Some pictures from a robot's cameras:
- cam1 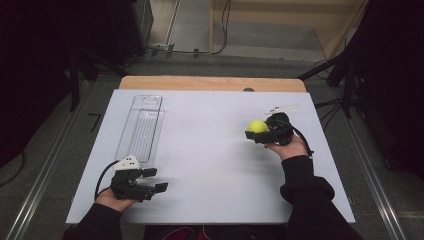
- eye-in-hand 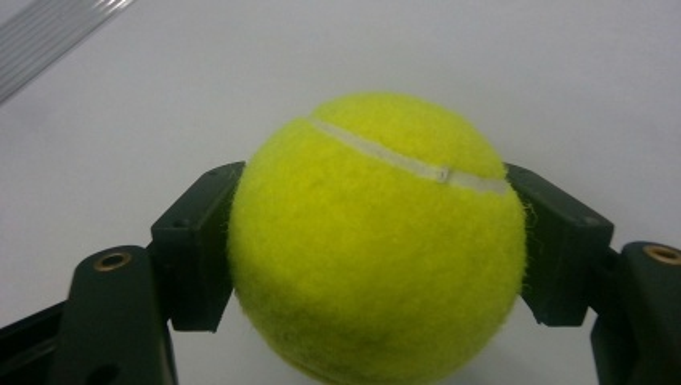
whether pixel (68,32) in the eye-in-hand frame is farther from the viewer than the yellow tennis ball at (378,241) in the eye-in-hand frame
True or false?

True

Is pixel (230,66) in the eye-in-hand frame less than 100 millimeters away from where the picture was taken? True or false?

False

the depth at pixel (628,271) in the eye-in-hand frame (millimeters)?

About 64 millimeters.

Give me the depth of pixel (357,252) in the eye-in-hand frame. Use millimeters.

I'd estimate 63 millimeters.

